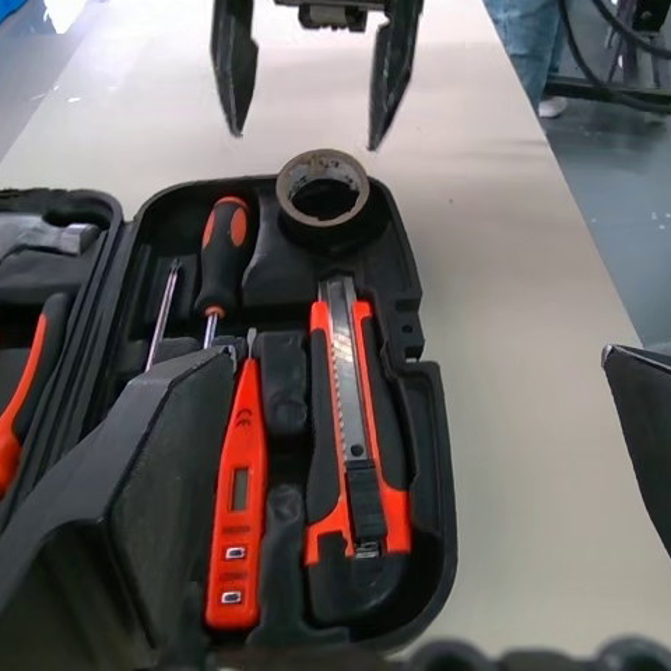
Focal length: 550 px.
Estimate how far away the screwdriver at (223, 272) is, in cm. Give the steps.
Physical size ≈ 2.0 cm
Edge pixels: (202, 269), (242, 275)
Size in the image = √((242 − 202)² + (275 − 269)²) = 40 px
Depth = focal length × physical size ÷ size in the image = 550 × 2.0 ÷ 40 = 27.5 cm
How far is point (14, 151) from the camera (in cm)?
39.2
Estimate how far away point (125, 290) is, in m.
0.261
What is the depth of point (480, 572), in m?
0.202
